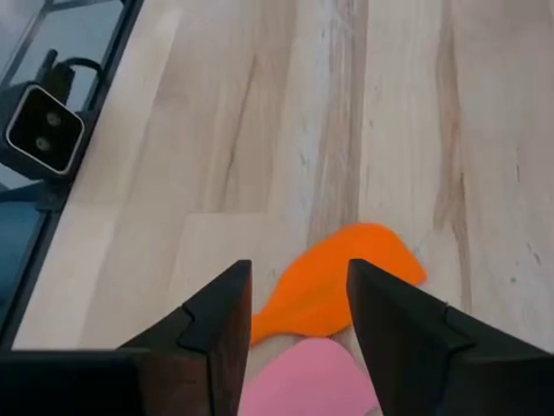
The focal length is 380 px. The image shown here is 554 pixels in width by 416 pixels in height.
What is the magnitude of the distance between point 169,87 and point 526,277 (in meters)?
0.233

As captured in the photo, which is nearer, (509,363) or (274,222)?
(509,363)

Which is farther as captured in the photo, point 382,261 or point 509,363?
point 382,261

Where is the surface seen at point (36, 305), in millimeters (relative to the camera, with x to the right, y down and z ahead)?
(-141, 57, 212)

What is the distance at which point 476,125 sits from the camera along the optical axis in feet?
0.610

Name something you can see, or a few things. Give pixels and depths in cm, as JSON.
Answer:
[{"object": "orange spatula", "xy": [336, 277], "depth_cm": 17.2}]

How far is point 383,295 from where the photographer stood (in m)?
0.082

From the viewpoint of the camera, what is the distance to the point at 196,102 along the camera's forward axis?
244 mm

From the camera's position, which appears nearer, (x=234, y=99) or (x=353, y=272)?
(x=353, y=272)

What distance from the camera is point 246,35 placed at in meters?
0.258

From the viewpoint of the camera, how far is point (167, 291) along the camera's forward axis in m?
0.193

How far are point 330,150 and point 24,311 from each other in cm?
20.0

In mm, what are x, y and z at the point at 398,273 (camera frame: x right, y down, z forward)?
(53, 29, 165)

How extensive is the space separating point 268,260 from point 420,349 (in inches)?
4.79

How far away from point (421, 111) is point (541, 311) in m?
0.107

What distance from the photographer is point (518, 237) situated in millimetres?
160

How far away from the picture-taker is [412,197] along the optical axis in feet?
0.589

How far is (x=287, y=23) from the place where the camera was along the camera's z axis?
25.2cm
